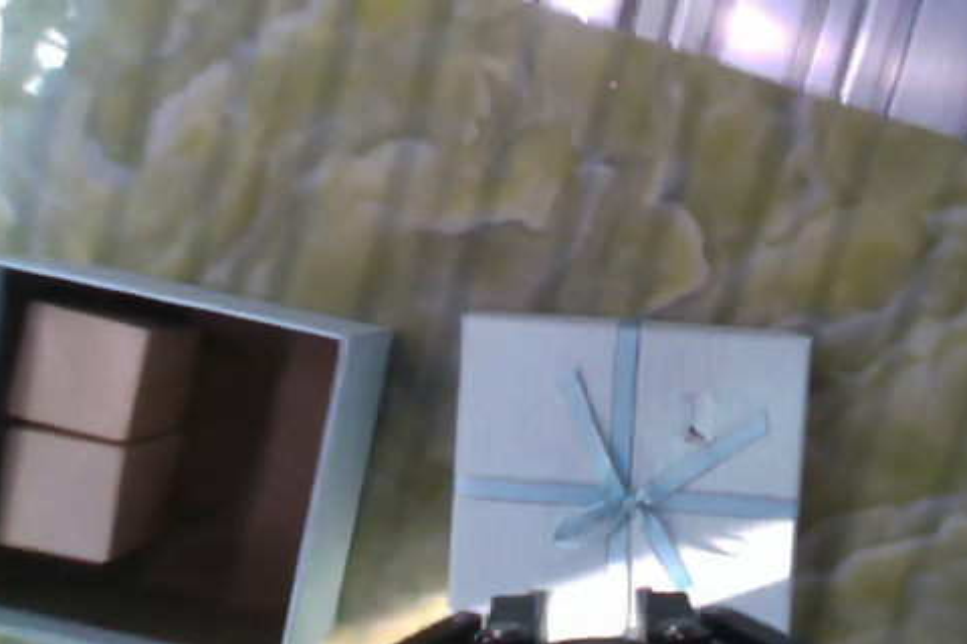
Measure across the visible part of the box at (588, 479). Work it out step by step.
Physical size ≈ 14.0 cm
Edges: (454, 472), (797, 490)
Size in the image = √((797 − 454)² + (490 − 472)²) = 343 px
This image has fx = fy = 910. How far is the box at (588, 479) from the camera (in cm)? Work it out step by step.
Depth = focal length × physical size / size in the image = 910 × 14.0 / 343 = 37.1 cm
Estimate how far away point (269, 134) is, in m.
0.395
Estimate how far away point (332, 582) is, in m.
0.393
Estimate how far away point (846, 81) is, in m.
0.394
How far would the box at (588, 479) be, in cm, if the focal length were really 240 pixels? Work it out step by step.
Depth = focal length × physical size / size in the image = 240 × 14.0 / 343 = 9.8 cm
